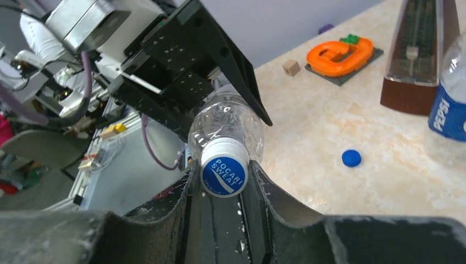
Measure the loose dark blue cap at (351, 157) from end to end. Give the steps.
Actual size ≈ 3.1 cm
Opposite edges: (351, 149), (351, 167)
Size in pixels = 167 − 149 = 18 px
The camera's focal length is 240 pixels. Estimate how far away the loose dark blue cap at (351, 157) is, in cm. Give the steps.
Distance = focal length × actual size / size in pixels = 240 × 3.1 / 18 = 41.3 cm
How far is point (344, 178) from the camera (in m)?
0.403
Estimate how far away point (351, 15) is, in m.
0.738
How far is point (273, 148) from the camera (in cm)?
51.6
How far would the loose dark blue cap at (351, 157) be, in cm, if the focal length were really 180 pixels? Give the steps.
Distance = focal length × actual size / size in pixels = 180 × 3.1 / 18 = 31.0 cm
